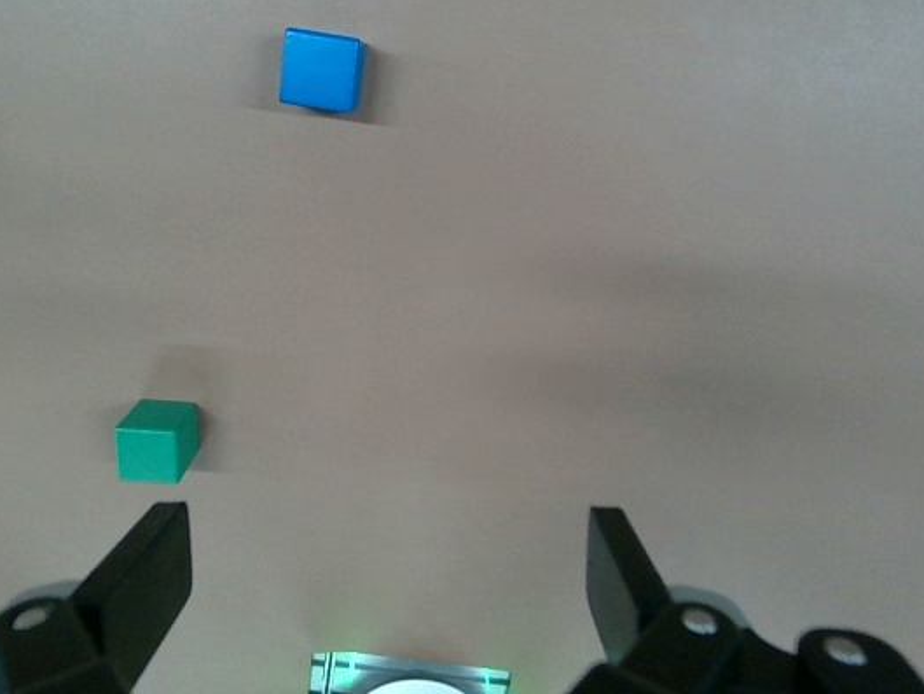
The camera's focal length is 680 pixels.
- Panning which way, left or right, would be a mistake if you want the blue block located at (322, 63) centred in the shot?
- Right
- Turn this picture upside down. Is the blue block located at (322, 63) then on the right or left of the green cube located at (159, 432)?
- Left
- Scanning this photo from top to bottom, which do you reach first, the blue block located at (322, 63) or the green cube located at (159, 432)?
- The blue block
